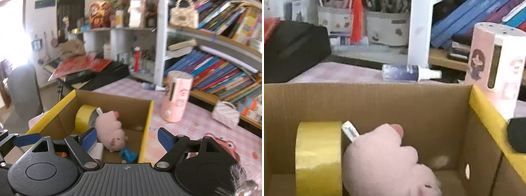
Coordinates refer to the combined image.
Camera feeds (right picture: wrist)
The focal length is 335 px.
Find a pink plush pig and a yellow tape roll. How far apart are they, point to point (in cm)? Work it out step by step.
Pink plush pig: pixel (396, 175), depth ≈ 31.0 cm
Yellow tape roll: pixel (317, 163), depth ≈ 29.8 cm
Difference in the image plane ≈ 7.2 cm
Depth difference = 31.0 − 29.8 = 1.2 cm
Total distance = √(difference in the image plane² + depth difference²) = √(7.2² + 1.2²) = 7.3 cm
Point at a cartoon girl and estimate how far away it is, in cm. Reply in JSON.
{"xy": [477, 63], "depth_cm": 44.2}
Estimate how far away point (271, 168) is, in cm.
38.3
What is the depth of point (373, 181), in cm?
31.1
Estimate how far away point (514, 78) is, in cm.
43.2
